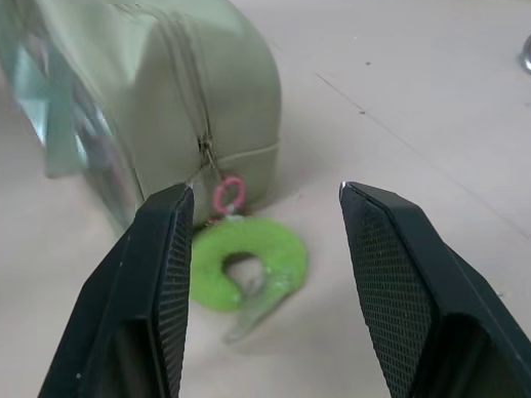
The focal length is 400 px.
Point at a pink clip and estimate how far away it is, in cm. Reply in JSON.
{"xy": [235, 182], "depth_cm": 22.3}
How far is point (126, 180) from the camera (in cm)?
18.3
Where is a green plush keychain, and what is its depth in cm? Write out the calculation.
Location: (261, 238)
Endpoints: (207, 226), (276, 306)
Apparent size = √((276 - 207)² + (306 - 226)²) = 106 px
True size ≈ 5.8 cm
Distance from the camera = focal length × true size / apparent size = 400 × 5.8 / 106 = 21.9 cm
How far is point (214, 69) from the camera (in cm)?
18.2
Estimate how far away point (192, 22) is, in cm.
17.4
